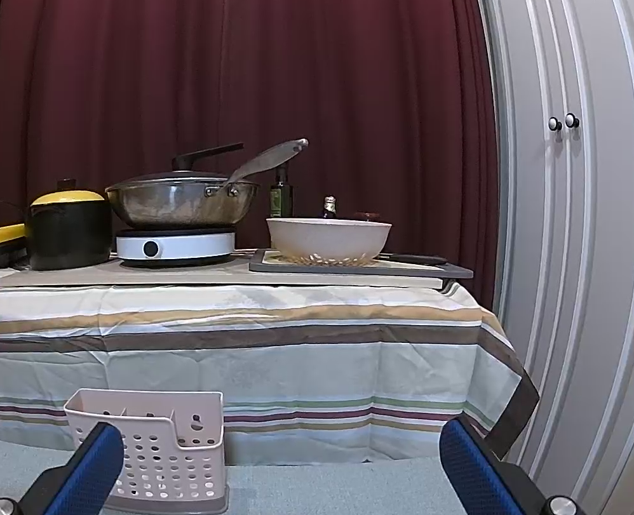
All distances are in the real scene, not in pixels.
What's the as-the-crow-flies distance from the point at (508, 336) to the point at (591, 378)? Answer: 38.2 cm.
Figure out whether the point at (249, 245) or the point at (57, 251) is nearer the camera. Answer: The point at (57, 251).
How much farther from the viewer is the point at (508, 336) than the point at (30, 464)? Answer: 64.8 cm.
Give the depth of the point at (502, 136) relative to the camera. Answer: 107.6 cm.
